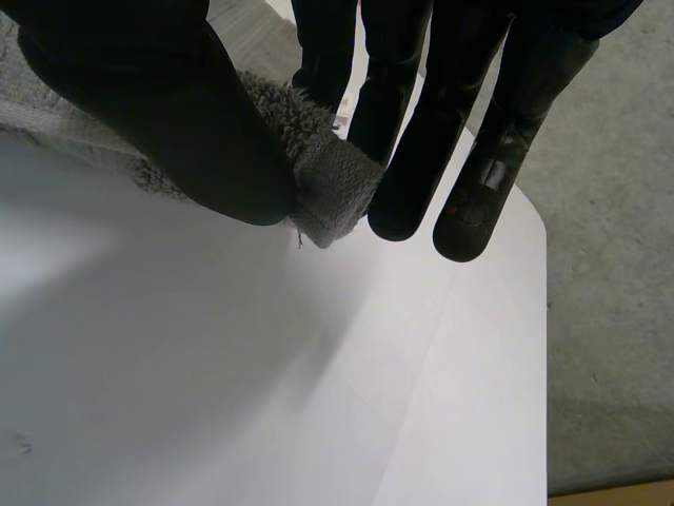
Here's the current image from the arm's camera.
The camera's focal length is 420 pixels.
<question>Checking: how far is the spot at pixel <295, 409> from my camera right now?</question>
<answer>roughly 18.4 centimeters</answer>
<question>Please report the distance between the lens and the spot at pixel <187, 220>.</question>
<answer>roughly 19.8 centimeters</answer>
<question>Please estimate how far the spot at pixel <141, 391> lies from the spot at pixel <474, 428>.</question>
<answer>roughly 21.1 centimeters</answer>
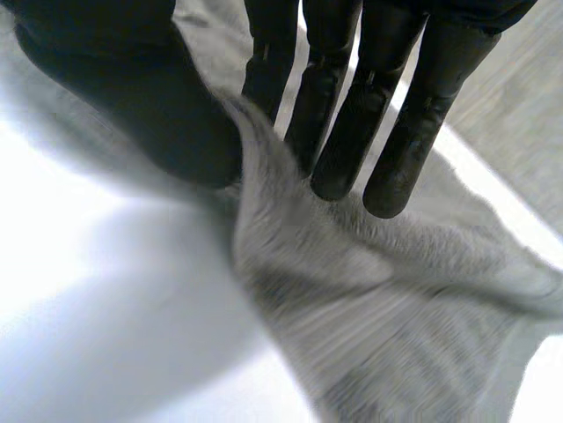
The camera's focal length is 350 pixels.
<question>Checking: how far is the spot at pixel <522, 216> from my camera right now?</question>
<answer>roughly 52.1 centimeters</answer>
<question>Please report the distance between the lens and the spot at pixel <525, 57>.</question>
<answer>roughly 54.7 centimeters</answer>
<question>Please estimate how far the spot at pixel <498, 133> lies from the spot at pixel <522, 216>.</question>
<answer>roughly 15.3 centimeters</answer>
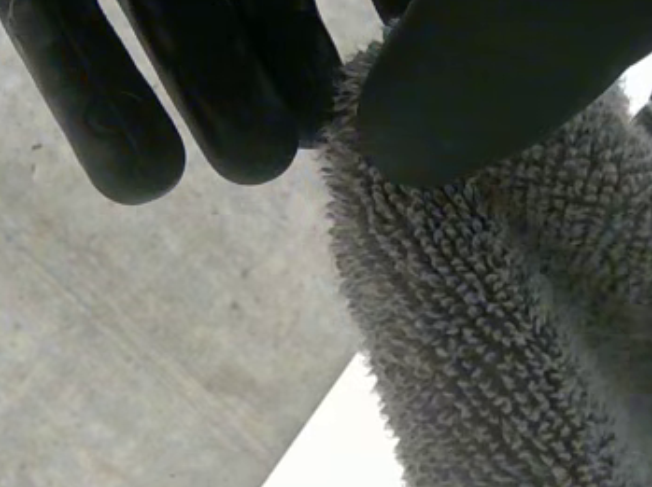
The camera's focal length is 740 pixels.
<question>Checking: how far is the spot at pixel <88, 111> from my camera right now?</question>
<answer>roughly 11.7 centimeters</answer>
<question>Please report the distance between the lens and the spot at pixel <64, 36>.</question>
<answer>roughly 11.7 centimeters</answer>
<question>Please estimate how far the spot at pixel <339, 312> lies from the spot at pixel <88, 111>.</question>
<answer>roughly 79.3 centimeters</answer>
